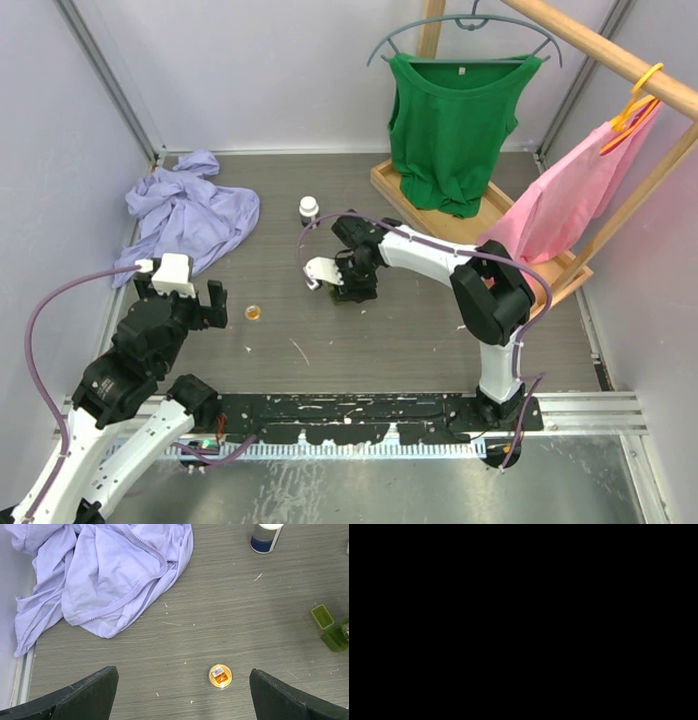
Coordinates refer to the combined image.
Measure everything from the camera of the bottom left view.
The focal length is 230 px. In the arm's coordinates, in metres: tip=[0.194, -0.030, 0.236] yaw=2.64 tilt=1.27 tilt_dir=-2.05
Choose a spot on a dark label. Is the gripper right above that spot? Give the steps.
Dark label: at (262, 545)
Going straight down, the gripper lands at: (192, 710)
Error right in the image ~ 0.138 m
Error up in the image ~ 0.303 m
Image right, in the arm's axes = (cos(yaw), sin(yaw)) = (cos(2.64), sin(2.64)) = (-0.877, 0.481)
Image up, in the arm's axes = (-sin(yaw), cos(yaw)) = (-0.481, -0.877)
Move = error right * image right + error up * image up = 0.138 * (-0.877, 0.481) + 0.303 * (-0.481, -0.877) = (-0.267, -0.199) m
Target = tip + move = (0.194, -0.030) + (-0.267, -0.199) = (-0.073, -0.229) m
Length of the move = sqrt((-0.267)**2 + (-0.199)**2) = 0.333 m
Lined up (within 0.02 m)? 0.333 >= 0.02, so no
